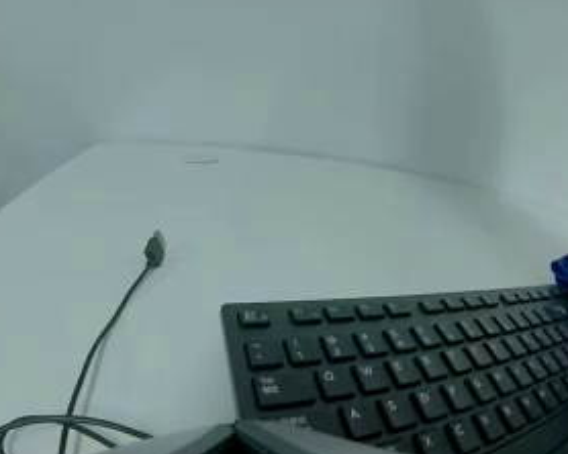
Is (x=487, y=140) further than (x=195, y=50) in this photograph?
Yes

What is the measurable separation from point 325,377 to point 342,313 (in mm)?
42

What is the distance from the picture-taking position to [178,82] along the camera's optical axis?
493mm

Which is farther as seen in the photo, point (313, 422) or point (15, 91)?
point (15, 91)

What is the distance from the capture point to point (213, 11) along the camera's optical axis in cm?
45.2

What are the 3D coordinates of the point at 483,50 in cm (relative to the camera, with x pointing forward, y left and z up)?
(52.0, -38.1, 33.9)

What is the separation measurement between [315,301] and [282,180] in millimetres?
283

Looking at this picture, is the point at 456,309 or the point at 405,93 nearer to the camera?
the point at 456,309

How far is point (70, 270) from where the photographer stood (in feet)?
0.634

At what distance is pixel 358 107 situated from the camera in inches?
21.75

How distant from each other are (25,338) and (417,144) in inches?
25.84

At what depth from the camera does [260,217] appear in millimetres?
316

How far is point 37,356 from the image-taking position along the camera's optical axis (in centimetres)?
12.6

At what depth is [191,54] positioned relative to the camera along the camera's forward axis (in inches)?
18.77

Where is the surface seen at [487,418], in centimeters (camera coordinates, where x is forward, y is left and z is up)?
(12.9, -10.8, -9.3)

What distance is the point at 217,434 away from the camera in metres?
0.084

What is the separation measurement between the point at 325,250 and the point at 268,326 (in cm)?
13.9

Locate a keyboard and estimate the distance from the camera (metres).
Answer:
(399,373), 0.134 metres
